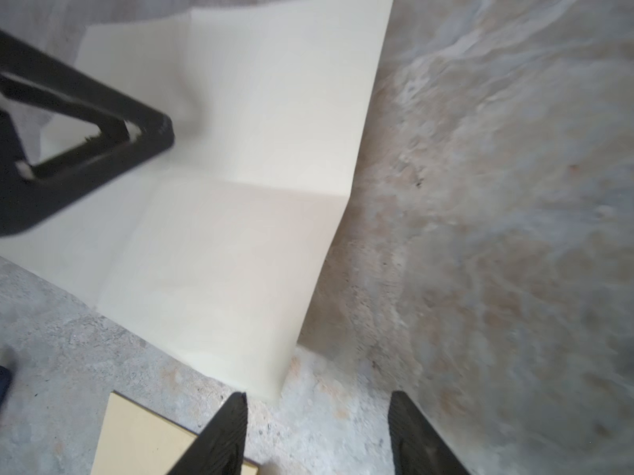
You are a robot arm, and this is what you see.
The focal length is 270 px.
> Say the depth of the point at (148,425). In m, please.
0.156 metres.
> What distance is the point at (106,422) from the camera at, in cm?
16.4 centimetres.
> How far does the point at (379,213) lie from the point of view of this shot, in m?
0.143 metres.
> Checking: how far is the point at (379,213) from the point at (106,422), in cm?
21.2 centimetres.
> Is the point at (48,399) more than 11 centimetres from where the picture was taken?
Yes.
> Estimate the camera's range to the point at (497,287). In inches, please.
4.8 inches.
